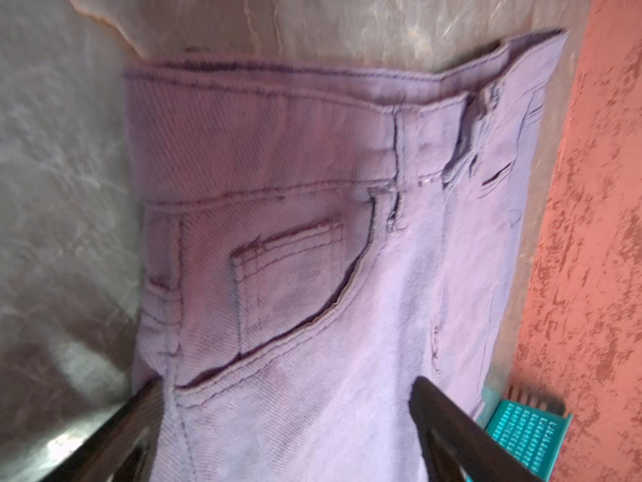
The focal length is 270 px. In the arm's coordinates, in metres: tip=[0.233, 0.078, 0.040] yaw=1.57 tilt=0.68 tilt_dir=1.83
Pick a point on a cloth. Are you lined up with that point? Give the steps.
Cloth: at (331, 188)
Spot straight below the gripper: (256, 357)
Gap right in the picture ≈ 0.038 m
Gap up in the picture ≈ 0.062 m
Picture right, in the arm's axes = (cos(yaw), sin(yaw)) = (cos(1.57), sin(1.57)) = (0.001, 1.000)
Picture up, in the arm's axes = (-sin(yaw), cos(yaw)) = (-1.000, 0.001)
Move = gap right × picture right + gap up × picture up = 0.038 × (0.001, 1.000) + 0.062 × (-1.000, 0.001) = (-0.062, 0.038) m
Target = tip + move = (0.233, 0.078) + (-0.062, 0.038) = (0.171, 0.116) m
Distance to move = √((-0.062)² + 0.038²) = 0.073 m
Lined up (within 0.02 m)? 0.073 ≥ 0.02, so no
